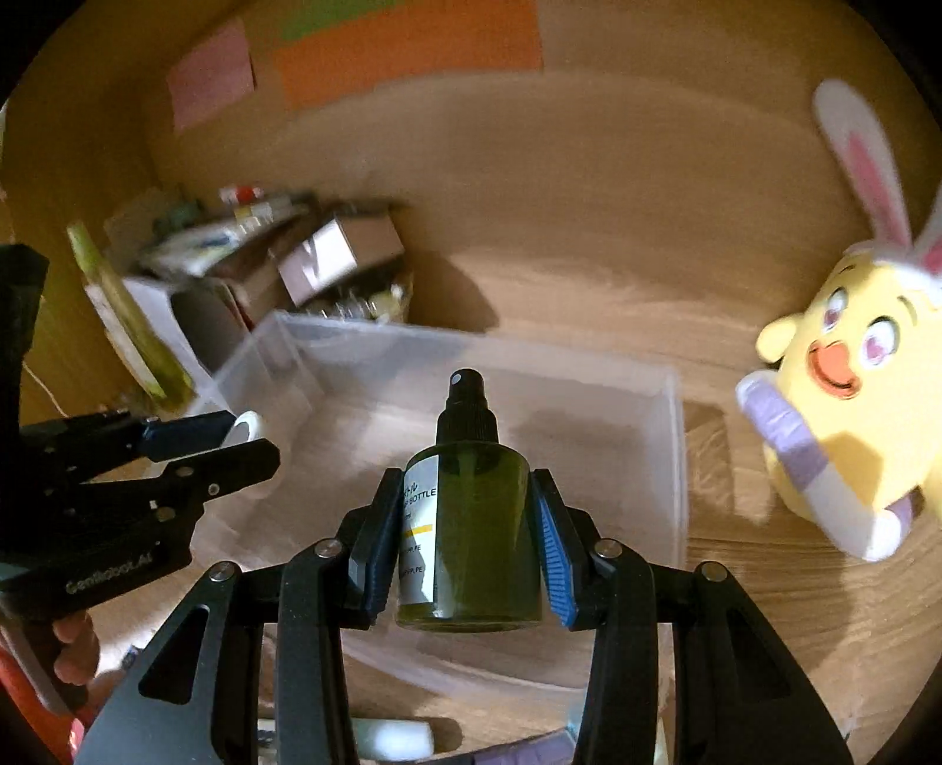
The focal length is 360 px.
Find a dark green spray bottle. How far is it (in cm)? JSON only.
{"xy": [469, 564], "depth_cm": 8.0}
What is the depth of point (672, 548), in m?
0.108
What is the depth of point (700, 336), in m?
0.247
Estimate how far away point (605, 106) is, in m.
0.157
